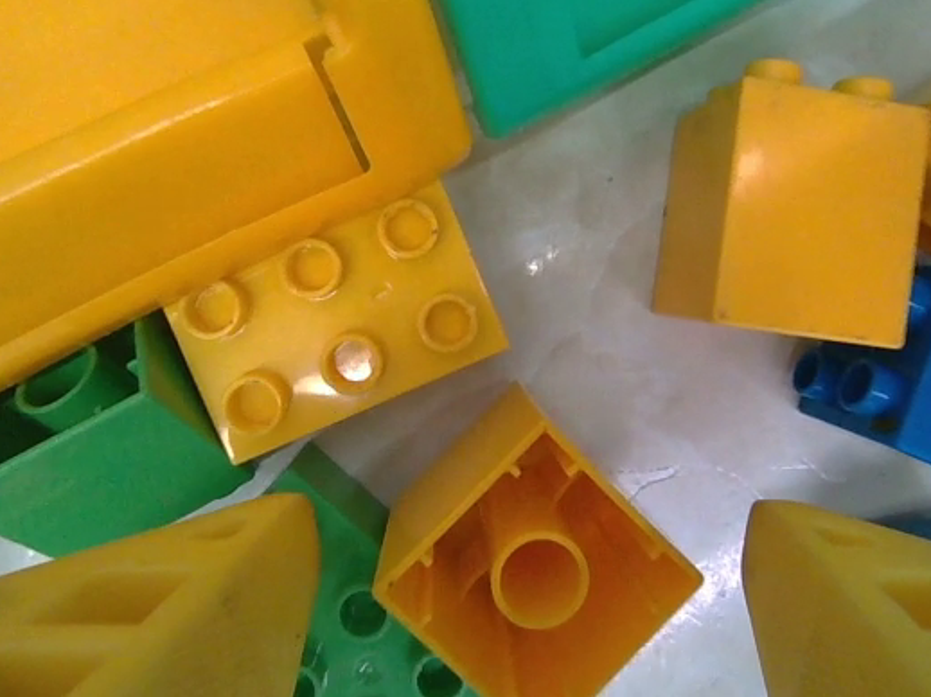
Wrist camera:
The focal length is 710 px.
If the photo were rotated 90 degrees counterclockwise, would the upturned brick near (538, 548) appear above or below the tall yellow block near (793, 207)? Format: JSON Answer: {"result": "below"}
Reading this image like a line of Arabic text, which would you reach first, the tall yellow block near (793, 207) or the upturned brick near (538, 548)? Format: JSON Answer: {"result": "the tall yellow block"}
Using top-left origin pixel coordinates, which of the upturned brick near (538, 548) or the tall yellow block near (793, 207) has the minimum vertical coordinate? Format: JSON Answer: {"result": "the tall yellow block"}
